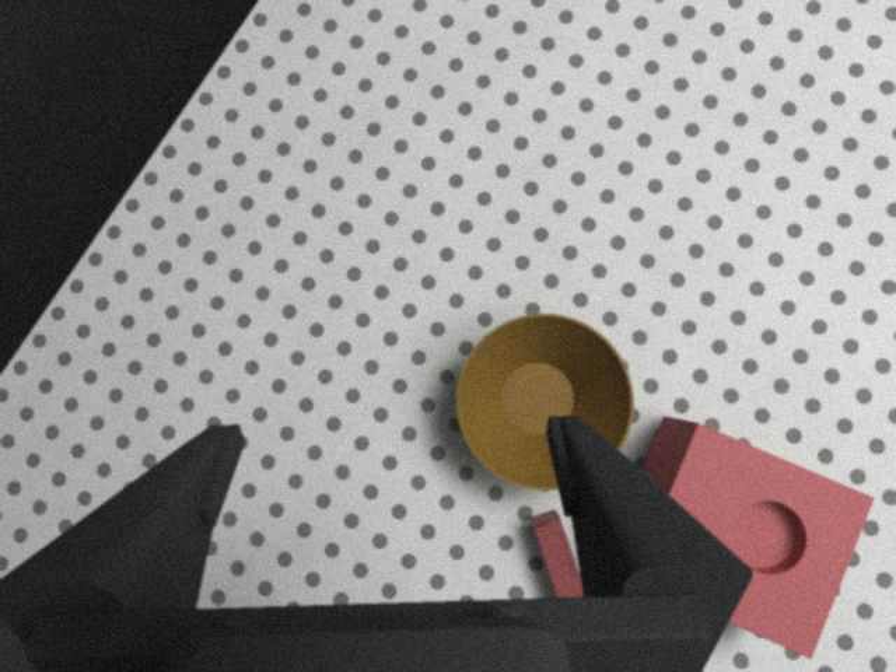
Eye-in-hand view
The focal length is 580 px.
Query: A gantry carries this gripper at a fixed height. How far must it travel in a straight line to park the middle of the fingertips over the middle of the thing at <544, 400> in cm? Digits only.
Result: 5.2
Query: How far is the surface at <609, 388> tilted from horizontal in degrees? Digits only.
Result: 57
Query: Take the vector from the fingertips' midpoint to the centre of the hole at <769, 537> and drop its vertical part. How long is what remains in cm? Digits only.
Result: 17.5
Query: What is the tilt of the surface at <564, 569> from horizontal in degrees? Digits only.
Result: 0
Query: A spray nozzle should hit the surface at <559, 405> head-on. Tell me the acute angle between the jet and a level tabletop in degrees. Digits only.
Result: 90
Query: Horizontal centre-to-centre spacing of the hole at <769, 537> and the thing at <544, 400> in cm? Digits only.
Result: 12.8
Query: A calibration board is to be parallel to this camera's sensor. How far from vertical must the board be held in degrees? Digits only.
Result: 85
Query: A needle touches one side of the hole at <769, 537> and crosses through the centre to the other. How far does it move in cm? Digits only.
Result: 3.6
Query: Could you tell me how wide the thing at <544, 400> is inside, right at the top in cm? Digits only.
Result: 9.2
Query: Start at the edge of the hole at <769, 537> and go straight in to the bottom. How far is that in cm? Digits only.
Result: 1.0
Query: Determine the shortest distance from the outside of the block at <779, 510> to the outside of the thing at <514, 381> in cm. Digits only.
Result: 2.6
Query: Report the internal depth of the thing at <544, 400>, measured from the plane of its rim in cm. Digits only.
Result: 3.8
